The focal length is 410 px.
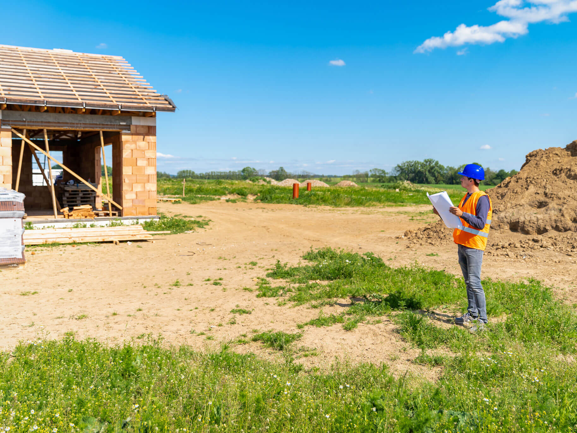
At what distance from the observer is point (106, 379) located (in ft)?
14.1

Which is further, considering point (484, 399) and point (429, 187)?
point (429, 187)

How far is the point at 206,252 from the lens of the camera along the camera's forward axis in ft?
41.6

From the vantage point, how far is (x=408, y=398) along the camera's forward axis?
380 centimetres

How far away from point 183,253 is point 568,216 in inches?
441

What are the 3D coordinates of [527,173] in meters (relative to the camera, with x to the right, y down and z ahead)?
(8.20, -1.48, 14.04)

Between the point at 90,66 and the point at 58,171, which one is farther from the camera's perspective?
the point at 58,171

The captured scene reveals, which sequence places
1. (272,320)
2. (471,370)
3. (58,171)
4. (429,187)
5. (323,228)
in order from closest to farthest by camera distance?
(471,370)
(272,320)
(323,228)
(58,171)
(429,187)

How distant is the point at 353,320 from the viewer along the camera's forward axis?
6368mm

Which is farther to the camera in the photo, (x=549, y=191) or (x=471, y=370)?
(x=549, y=191)

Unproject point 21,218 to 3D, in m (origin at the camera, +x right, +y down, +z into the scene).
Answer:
(-6.57, 0.04, 10.22)

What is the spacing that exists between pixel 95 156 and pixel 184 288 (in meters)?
17.3

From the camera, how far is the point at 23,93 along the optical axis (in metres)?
14.7

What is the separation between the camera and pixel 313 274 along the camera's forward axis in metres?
9.28

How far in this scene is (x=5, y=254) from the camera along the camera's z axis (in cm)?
992

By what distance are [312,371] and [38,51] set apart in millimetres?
20675

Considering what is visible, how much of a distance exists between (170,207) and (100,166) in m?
4.43

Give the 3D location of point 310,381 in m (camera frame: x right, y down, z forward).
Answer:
(0.23, 1.72, 4.30)

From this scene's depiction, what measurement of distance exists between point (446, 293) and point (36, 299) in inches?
291

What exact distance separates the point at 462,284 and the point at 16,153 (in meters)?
24.0

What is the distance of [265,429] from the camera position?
11.3 feet

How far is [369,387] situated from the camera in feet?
13.5

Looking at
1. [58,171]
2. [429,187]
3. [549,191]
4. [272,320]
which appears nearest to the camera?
[272,320]
